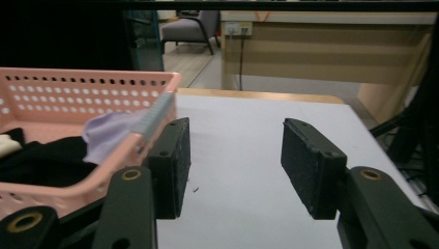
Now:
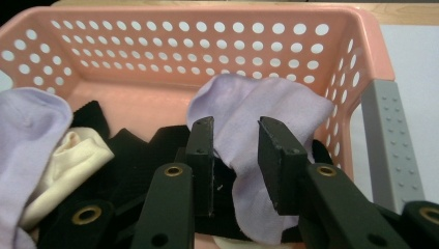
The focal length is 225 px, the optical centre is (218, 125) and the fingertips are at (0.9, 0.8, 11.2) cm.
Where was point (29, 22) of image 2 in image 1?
out of view
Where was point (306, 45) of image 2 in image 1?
[149, 91]
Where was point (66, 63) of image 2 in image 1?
[6, 105]
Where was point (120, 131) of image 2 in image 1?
[33, 141]
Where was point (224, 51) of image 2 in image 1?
[106, 96]
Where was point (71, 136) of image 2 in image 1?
out of view
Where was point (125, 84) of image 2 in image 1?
[44, 122]
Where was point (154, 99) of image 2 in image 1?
[62, 128]
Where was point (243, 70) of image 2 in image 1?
[120, 108]
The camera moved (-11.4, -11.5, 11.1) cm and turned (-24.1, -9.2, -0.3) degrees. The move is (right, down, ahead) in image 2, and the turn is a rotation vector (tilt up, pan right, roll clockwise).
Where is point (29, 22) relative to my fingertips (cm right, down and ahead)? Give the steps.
In image 1: out of view, so can't triangulate
Depth by eye ≈ 20.6 cm
Right of the camera = (x − centre x) × depth ÷ focal length = (29 − 218) × 20.6 ÷ 225 = -17.3 cm
Down from the camera = (y − centre y) × depth ÷ focal length = (22 − 125) × 20.6 ÷ 225 = -9.4 cm
Offset = (right, down, depth) − fingertips = (-17.3, -9.4, 20.6) − (0.9, 0.8, 11.2) = (-18.2, -10.2, 9.4) cm
Is that point where the fingertips would close? no
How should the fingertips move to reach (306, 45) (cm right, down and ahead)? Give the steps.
In image 1: (149, 91)
Lens distortion: small
Corrected for the turn = (149, 91) rotated by (24.1, 9.2, 0.3) degrees = (180, -16)
Disparity in x = 180 − 306 = -126 px
Pixels from centre = 180 − 218 = -38 px
Depth = (focal length × move right − pixels from centre × move ahead) ÷ disparity = (225 × (-11.4) − (-38) × 11.1) ÷ (-126) = (-2565 − (-421.8)) ÷ (-126) = -2143.2 ÷ (-126) = 17.0 cm
Right of the camera = (x − centre x) × depth ÷ focal length = (306 − 218) × 17.0 ÷ 225 = 6.6 cm
Down from the camera = (y − centre y) × depth ÷ focal length = (45 − 125) × 17.0 ÷ 225 = -6.0 cm
Offset = (right, down, depth) − fingertips = (6.6, -6.0, 17.0) − (0.9, 0.8, 11.2) = (5.7, -6.8, 5.8) cm
Is that point where the fingertips would close? no
